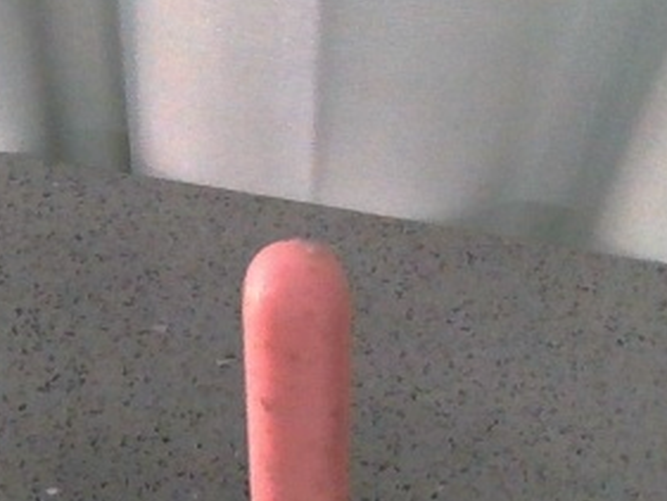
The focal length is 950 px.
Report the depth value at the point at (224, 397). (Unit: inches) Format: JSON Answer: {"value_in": 12.0}
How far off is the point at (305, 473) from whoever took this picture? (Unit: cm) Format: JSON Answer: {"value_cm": 6.8}
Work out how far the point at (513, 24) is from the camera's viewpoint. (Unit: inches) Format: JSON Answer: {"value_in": 12.9}
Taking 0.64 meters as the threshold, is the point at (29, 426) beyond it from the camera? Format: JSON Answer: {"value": false}
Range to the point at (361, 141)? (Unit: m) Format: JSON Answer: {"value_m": 0.346}
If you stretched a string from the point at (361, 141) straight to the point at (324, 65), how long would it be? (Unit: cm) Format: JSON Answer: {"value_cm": 4.0}
